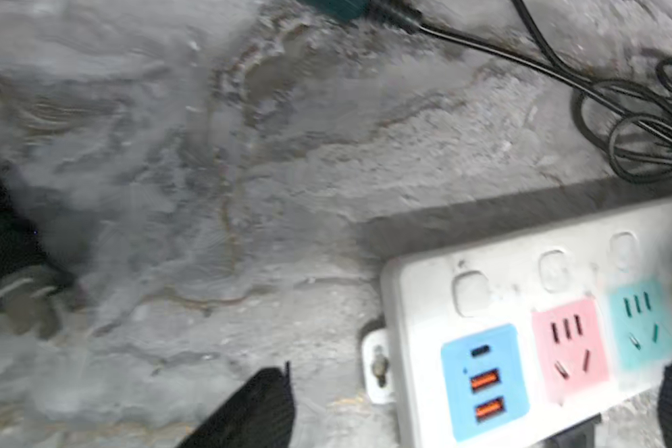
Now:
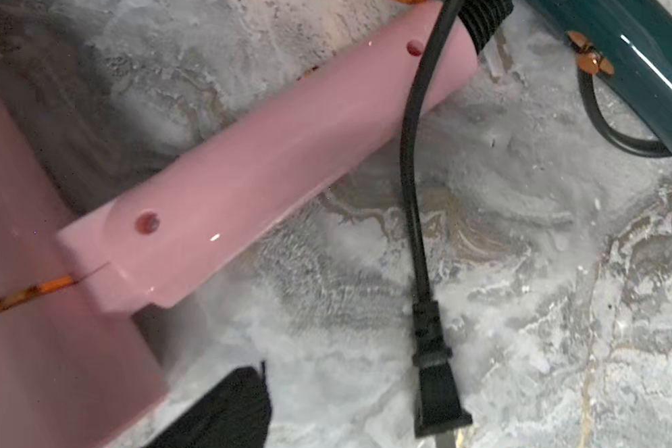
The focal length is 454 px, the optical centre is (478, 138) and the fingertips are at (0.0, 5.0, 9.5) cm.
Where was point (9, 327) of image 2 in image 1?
out of view
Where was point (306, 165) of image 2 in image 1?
out of view
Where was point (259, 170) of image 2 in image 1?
out of view
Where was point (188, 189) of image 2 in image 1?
out of view
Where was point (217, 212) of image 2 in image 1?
out of view
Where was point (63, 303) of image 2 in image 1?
out of view
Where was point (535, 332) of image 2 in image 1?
[150, 180]
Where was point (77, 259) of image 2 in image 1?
out of view
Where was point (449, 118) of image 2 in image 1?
out of view
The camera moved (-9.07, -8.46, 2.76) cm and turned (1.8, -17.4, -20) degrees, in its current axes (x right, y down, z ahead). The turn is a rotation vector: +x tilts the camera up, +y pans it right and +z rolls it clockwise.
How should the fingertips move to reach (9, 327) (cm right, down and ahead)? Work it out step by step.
In image 1: out of view, so can't triangulate
Depth ≈ 10.3 cm
Right of the camera ≈ -10.7 cm
Down from the camera ≈ 4.1 cm
From the fingertips = (right, down, depth) − fingertips = (-10.7, 4.1, 10.3) − (0.0, 5.0, 9.5) = (-10.7, -0.9, 0.8) cm
Would the fingertips close on that exact spot? no
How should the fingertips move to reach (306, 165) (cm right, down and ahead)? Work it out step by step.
In image 1: out of view, so can't triangulate
Depth ≈ 14.5 cm
Right of the camera = (x − centre x) × depth ÷ focal length = (306 − 478) × 14.5 ÷ 454 = -5.5 cm
Down from the camera = (y − centre y) × depth ÷ focal length = (165 − 138) × 14.5 ÷ 454 = 0.9 cm
From the fingertips = (right, down, depth) − fingertips = (-5.5, 0.9, 14.5) − (0.0, 5.0, 9.5) = (-5.5, -4.1, 5.0) cm
Would the fingertips close on that exact spot? no
